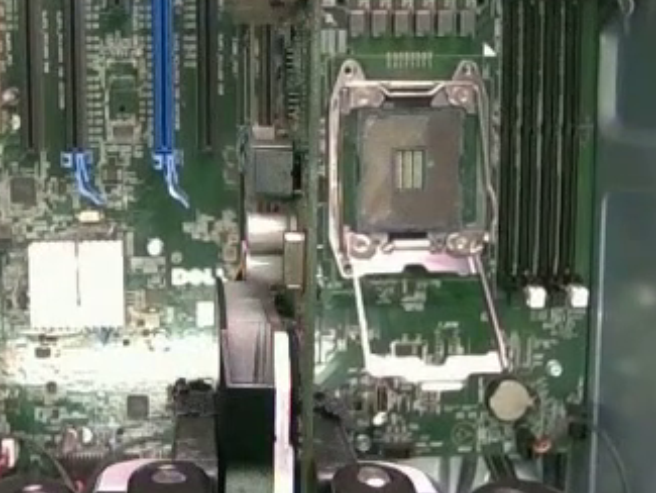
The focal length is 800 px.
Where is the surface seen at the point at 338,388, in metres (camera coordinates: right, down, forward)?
(0.004, 0.069, 0.400)

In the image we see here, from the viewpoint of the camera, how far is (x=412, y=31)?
0.375 m

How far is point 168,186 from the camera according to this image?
0.368m

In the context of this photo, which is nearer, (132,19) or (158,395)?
(132,19)

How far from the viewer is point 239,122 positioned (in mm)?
368

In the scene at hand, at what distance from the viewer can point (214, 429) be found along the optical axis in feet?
0.426

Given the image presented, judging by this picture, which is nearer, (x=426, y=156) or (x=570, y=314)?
(x=426, y=156)

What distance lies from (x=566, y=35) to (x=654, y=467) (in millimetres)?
195

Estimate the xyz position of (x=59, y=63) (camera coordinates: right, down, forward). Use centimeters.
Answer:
(-12.4, -8.4, 35.0)

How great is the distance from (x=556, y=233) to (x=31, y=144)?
0.830ft

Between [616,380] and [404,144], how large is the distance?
0.147 meters

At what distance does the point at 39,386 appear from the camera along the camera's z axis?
14.81 inches

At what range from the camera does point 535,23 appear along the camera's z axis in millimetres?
382

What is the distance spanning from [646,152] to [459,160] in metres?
0.080

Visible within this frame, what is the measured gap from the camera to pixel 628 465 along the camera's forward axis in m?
0.388

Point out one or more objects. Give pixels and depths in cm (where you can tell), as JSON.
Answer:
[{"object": "motherboard", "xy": [103, 283], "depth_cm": 36.5}, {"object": "gpu", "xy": [259, 372]}, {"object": "processor socket", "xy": [412, 170], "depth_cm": 38.7}]

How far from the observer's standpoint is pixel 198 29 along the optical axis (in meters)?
0.352

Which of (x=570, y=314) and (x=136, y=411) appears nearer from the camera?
(x=136, y=411)
